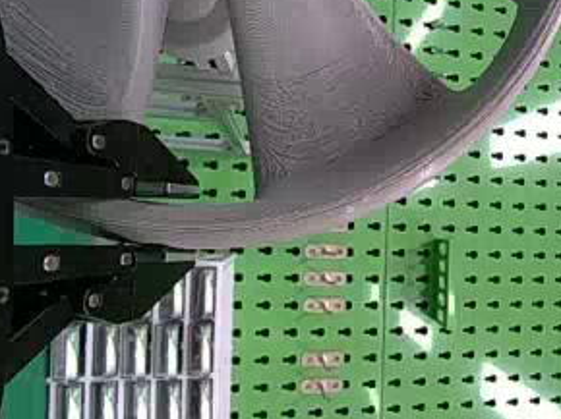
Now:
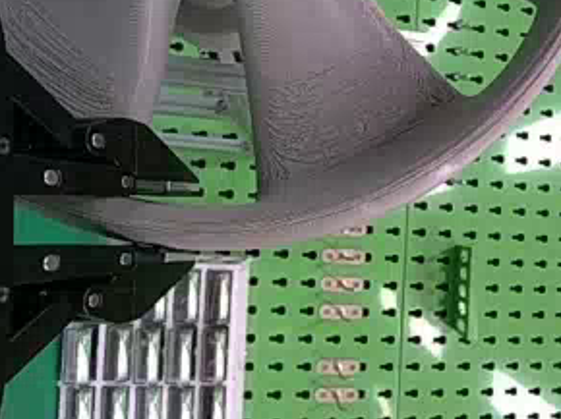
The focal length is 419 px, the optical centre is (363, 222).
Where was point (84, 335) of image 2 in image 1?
[72, 332]
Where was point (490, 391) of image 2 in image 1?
[471, 378]
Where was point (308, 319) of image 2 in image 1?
[293, 313]
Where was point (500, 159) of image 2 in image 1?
[476, 154]
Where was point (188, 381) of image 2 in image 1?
[175, 375]
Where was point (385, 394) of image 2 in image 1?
[369, 384]
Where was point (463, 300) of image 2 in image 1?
[442, 291]
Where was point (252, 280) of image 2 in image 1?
[237, 277]
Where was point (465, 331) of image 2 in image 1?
[445, 321]
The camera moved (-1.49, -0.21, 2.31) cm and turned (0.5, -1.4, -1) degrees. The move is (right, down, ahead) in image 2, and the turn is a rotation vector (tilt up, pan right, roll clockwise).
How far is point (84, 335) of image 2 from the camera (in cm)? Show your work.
Match in image 1: (72, 332)
Lens distortion: small
Corrected for the turn = (72, 332) rotated by (-0.5, 1.4, 1) degrees = (84, 329)
Disparity in y = 329 - 335 = -6 px, too small to triangulate
Depth ≈ 53.6 cm
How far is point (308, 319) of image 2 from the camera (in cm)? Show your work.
Match in image 1: (293, 313)
Lens distortion: small
Corrected for the turn = (293, 313) rotated by (-0.5, 1.4, 1) degrees = (302, 315)
Disparity in x = 302 - 308 = -6 px, too small to triangulate
Depth ≈ 74.2 cm
